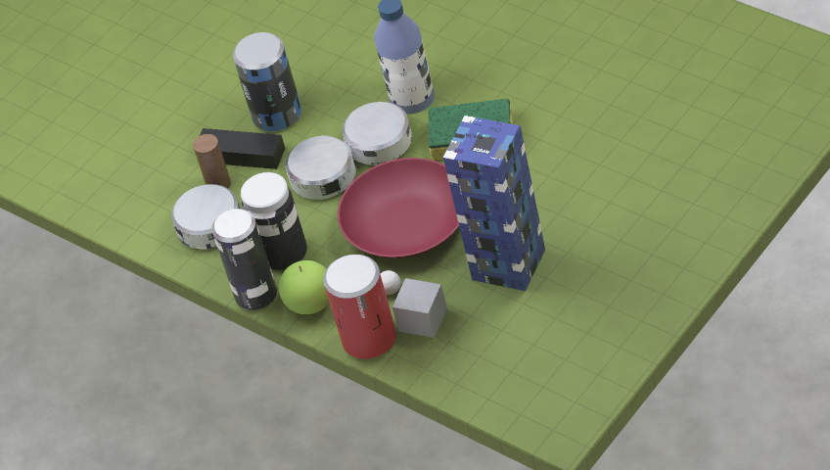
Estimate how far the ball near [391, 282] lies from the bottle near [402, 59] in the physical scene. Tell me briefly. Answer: The distance is about 0.31 meters.
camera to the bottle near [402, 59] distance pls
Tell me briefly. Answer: 3.40 meters, roughly.
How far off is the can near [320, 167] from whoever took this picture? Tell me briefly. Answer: The can near [320, 167] sits about 3.39 meters away.
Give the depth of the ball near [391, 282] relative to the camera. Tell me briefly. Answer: Looks like 3.25 meters.
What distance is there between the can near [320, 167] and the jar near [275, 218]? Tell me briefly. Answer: I'd say 0.15 meters.
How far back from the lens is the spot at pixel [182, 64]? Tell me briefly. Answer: I'd estimate 3.61 meters.
